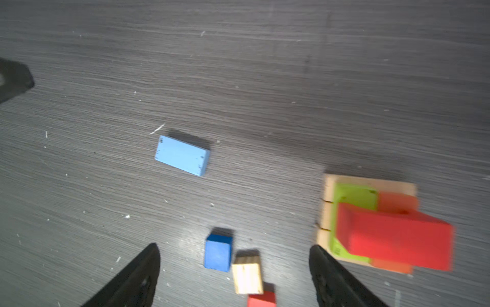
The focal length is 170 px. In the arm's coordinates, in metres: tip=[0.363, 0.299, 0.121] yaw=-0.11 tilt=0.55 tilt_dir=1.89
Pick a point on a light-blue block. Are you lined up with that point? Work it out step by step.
Light-blue block: at (177, 154)
Spot straight below the gripper: (257, 204)
Gap right in the picture: about -0.089 m
Gap up in the picture: about 0.055 m
Picture right, in the arm's axes = (cos(yaw), sin(yaw)) = (cos(-0.11), sin(-0.11)) = (0.994, -0.110)
Picture up, in the arm's axes = (-sin(yaw), cos(yaw)) = (0.110, 0.994)
Move = gap right * picture right + gap up * picture up = -0.089 * (0.994, -0.110) + 0.055 * (0.110, 0.994) = (-0.082, 0.064) m
New position = tip + move = (0.363, 0.299) + (-0.082, 0.064) = (0.281, 0.363) m
Distance to move = sqrt((-0.082)^2 + 0.064^2) = 0.104 m
Lined up (within 0.02 m)? 0.104 >= 0.02, so no
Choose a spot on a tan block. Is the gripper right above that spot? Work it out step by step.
Tan block: at (245, 267)
Spot straight below the gripper: (257, 204)
Gap right in the picture: about -0.011 m
Gap up in the picture: about -0.061 m
Picture right, in the arm's axes = (cos(yaw), sin(yaw)) = (cos(-0.11), sin(-0.11)) = (0.994, -0.110)
Picture up, in the arm's axes = (-sin(yaw), cos(yaw)) = (0.110, 0.994)
Move = gap right * picture right + gap up * picture up = -0.011 * (0.994, -0.110) + (-0.061) * (0.110, 0.994) = (-0.018, -0.059) m
New position = tip + move = (0.363, 0.299) + (-0.018, -0.059) = (0.345, 0.240) m
Distance to move = sqrt((-0.018)^2 + (-0.059)^2) = 0.062 m
Lined up (within 0.02 m)? 0.062 >= 0.02, so no
